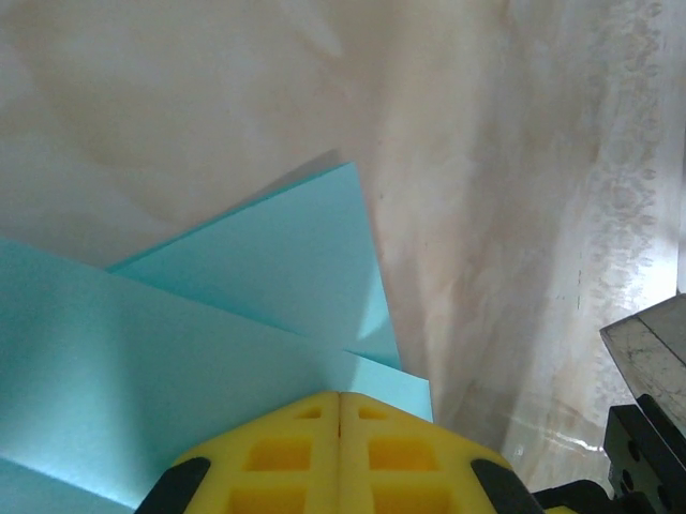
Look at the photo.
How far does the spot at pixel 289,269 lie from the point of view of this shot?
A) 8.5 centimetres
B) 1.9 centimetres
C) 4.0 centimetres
A
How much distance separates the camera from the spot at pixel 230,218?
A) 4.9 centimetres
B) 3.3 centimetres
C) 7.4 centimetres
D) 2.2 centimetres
C
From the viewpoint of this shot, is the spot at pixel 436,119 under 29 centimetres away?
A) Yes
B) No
A
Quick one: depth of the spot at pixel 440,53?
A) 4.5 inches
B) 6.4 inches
A
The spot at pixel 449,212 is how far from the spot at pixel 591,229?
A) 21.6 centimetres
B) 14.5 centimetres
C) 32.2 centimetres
B
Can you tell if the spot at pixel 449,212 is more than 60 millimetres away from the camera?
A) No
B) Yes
B
